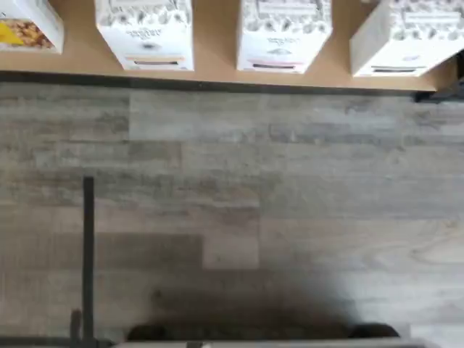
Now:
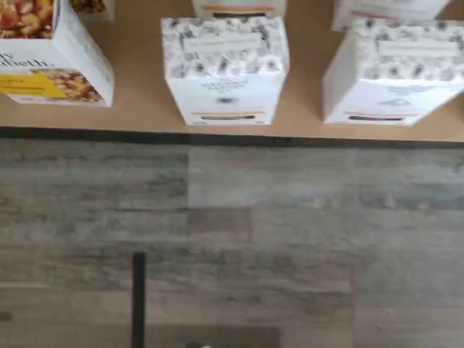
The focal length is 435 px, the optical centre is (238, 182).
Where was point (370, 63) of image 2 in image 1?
[252, 19]
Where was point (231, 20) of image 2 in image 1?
out of view
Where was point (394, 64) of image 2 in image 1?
[269, 20]
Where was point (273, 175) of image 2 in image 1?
[200, 115]
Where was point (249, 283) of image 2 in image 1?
[179, 201]
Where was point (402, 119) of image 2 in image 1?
[293, 67]
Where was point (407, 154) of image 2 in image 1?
[307, 99]
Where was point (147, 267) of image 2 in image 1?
[95, 188]
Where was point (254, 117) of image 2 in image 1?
[177, 63]
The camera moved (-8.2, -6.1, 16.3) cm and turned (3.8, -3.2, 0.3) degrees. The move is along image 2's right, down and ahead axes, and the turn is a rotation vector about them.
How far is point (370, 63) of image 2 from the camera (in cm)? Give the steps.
Match in image 1: (252, 19)
Lens distortion: small
Corrected for the turn = (252, 19) rotated by (-3.8, 3.2, -0.3) degrees = (275, 51)
Shift in x = 275 - 370 = -95 px
Pixels from centre = 275 - 238 = 37 px
Depth = (focal length * move right - pixels from centre * move ahead) / shift = (435 * (-8.2) - 37 * 16.3) / (-95) = (-3567 - 603.1) / (-95) = -4170.1 / (-95) = 43.9 cm
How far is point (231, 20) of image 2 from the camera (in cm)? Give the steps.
Match in image 1: out of view, so can't triangulate
Depth by eye: about 43.9 cm
